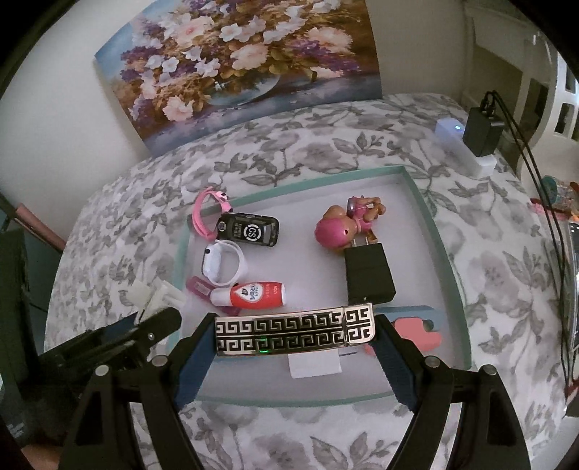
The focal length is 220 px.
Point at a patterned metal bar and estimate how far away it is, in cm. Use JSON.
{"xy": [314, 330], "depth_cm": 10.1}
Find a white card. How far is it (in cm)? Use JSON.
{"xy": [316, 363], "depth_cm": 16.5}
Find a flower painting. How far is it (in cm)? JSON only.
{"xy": [198, 89], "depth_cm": 34.3}
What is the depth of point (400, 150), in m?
0.274
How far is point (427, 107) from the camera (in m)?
0.313
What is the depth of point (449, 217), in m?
0.215
